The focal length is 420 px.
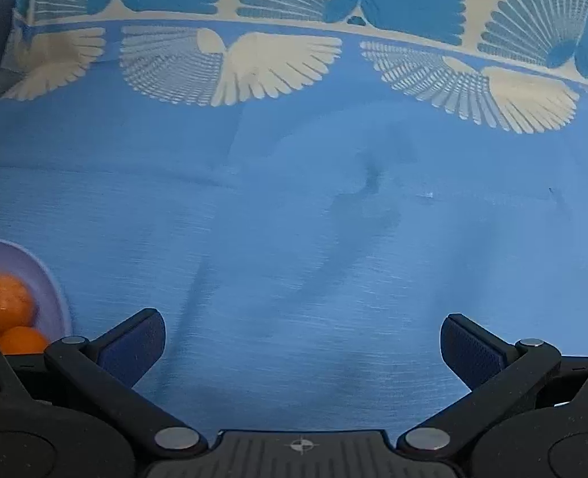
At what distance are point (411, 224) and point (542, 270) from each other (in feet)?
0.331

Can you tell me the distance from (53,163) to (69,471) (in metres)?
0.360

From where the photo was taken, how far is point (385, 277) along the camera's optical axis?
261 mm

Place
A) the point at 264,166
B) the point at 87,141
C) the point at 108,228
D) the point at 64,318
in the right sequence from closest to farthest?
the point at 64,318 < the point at 108,228 < the point at 264,166 < the point at 87,141

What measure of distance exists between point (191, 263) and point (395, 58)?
0.335 m

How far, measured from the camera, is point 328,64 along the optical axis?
1.437 ft

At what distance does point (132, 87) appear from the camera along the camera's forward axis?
0.422 meters

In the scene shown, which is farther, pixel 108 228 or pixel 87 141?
pixel 87 141

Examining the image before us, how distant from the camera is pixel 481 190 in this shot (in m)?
0.313

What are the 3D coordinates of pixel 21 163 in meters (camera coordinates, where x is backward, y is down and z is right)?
(-0.340, -0.067, -0.259)

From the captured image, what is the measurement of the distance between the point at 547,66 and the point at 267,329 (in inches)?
19.48

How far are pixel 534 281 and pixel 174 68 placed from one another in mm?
414

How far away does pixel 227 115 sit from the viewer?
380 mm

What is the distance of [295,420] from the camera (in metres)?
0.201

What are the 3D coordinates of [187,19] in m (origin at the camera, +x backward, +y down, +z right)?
(-0.464, -0.268, -0.133)

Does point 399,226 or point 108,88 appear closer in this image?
point 399,226

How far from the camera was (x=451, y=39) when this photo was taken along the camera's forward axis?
458 mm

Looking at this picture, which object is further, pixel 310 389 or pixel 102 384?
pixel 310 389

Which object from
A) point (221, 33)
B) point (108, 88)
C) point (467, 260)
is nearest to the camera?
point (467, 260)

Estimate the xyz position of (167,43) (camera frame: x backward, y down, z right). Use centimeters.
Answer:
(-46.6, -23.7, -15.7)

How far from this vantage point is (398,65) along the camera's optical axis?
1.434ft

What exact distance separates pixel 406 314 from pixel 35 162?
34.2cm

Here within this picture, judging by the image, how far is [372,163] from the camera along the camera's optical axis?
33.3 centimetres
